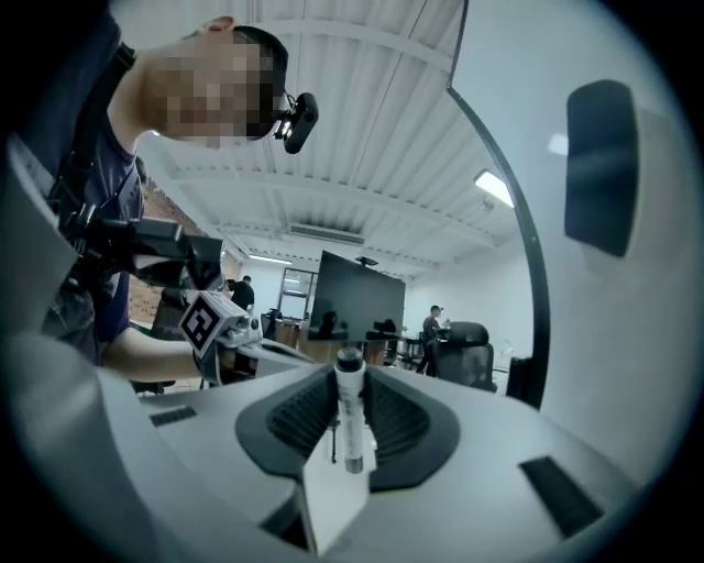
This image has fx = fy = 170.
**Question:** Estimate depth: pixel 463,211. Reply in plain English.
**Answer:** Around 2.29 metres.

**Question:** Estimate depth: pixel 418,235. Reply in plain English.
**Answer:** Around 3.21 metres.

**Question:** Estimate depth: pixel 457,298. Reply in plain English.
**Answer:** Around 3.61 metres.

**Question:** Estimate depth: pixel 229,229. Reply in plain English.
**Answer:** Around 3.17 metres.

